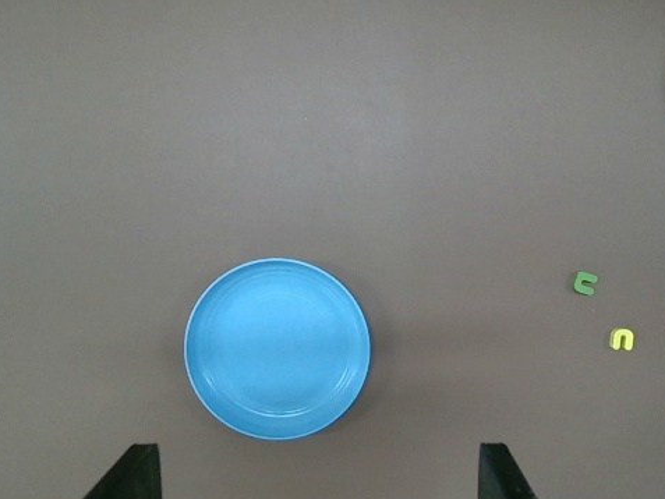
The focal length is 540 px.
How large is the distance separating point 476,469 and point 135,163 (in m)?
0.510

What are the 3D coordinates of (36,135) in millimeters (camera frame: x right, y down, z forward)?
(-316, -122, 589)

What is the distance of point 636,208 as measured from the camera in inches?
23.14

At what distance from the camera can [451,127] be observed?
584 millimetres

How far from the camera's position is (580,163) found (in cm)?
58.5

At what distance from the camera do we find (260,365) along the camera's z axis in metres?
0.598

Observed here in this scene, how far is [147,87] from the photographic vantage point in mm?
584

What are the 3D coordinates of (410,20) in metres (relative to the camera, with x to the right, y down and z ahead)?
(0.084, -0.247, 0.576)

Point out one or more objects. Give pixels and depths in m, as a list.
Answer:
- blue plate (276, 349): 0.597 m

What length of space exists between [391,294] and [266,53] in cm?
29.3

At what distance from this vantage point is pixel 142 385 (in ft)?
1.992

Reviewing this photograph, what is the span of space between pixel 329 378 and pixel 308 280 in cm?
11.1

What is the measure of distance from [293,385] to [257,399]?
0.141 feet

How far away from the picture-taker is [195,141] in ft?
1.928

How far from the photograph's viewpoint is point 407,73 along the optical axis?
0.580m
